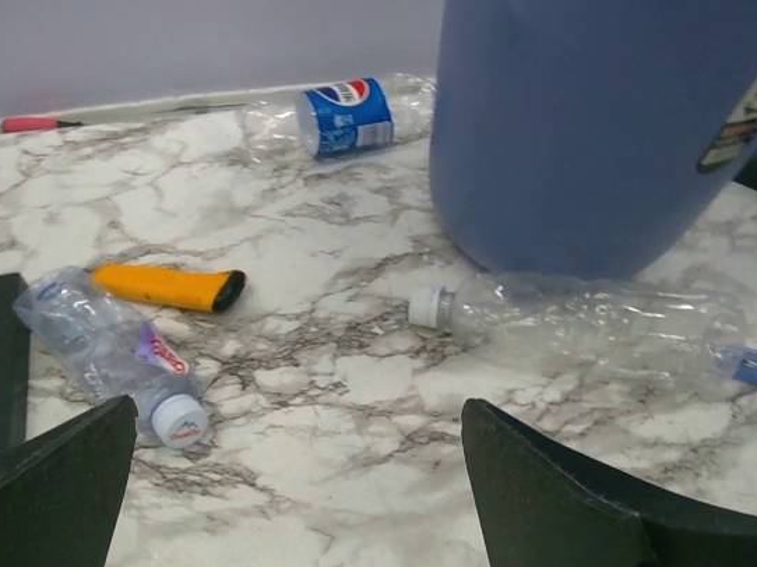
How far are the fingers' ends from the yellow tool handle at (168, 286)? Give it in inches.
11.9 inches

